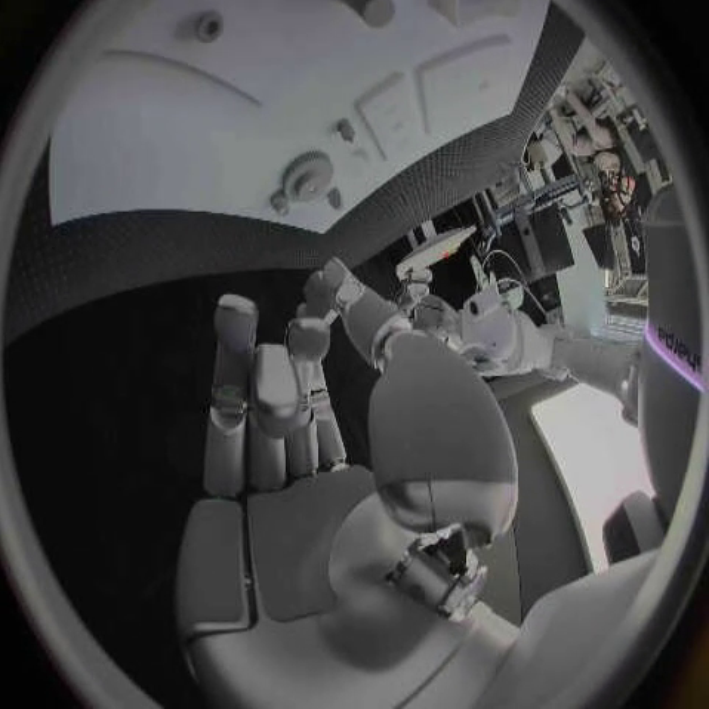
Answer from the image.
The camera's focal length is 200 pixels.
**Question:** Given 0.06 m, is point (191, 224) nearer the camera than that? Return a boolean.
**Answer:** false

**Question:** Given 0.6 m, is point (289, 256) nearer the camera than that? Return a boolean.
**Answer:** true

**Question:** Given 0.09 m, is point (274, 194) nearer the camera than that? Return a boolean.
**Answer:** false

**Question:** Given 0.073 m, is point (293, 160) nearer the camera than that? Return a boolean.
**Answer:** false

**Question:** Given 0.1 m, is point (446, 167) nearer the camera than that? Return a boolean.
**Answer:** false

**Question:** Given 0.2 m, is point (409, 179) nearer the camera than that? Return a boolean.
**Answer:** false

